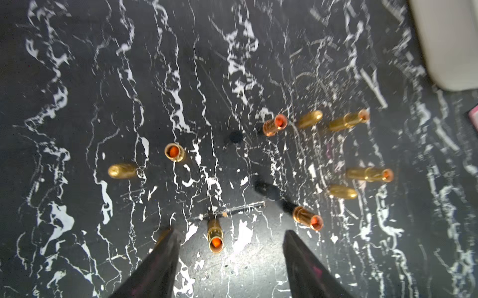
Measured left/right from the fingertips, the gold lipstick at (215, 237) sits 20 mm left.
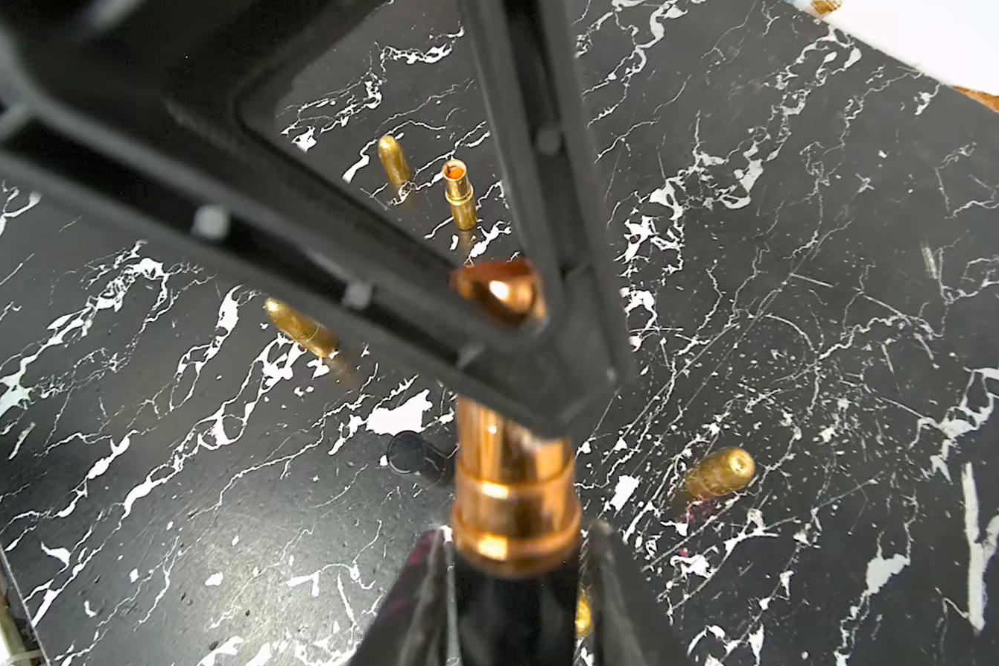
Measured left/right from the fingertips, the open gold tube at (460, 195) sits 44 mm left.
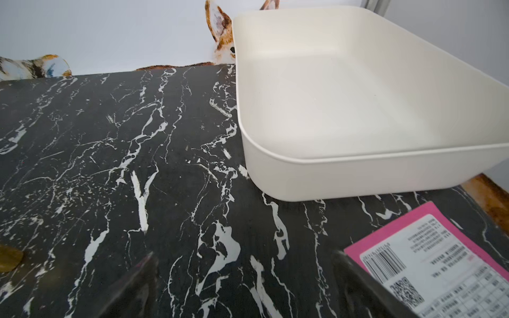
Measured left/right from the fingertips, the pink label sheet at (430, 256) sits 154 mm right.
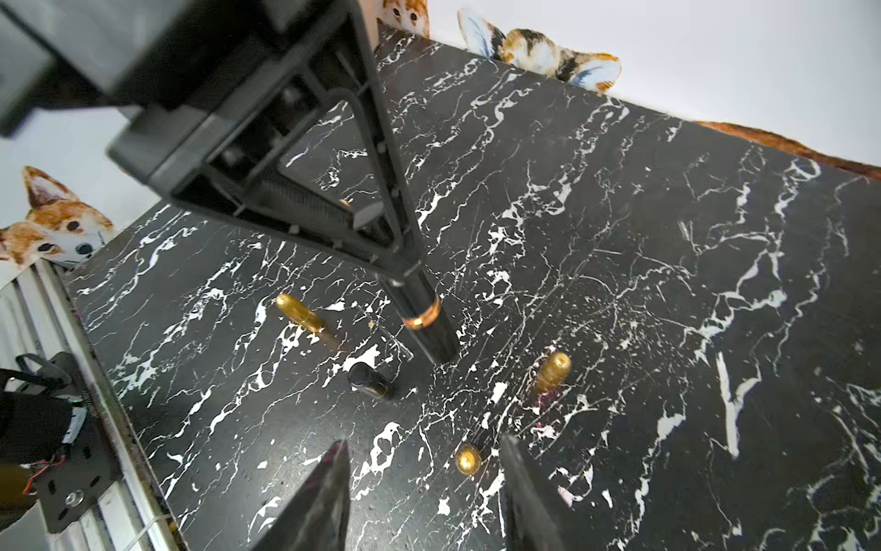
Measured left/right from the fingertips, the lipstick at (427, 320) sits 1 mm left.
